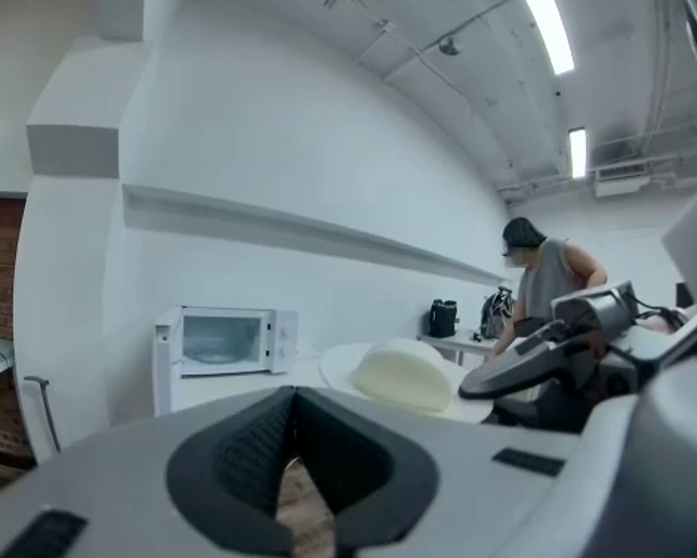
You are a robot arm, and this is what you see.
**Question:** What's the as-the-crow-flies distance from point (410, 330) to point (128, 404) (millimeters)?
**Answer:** 1987 millimeters

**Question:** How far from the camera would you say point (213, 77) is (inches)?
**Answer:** 31 inches

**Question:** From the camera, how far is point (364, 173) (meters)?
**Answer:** 1.42 meters

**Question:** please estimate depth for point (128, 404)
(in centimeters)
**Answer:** 61 centimeters

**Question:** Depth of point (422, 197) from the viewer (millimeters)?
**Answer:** 1873 millimeters

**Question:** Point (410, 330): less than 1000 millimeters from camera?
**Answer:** no

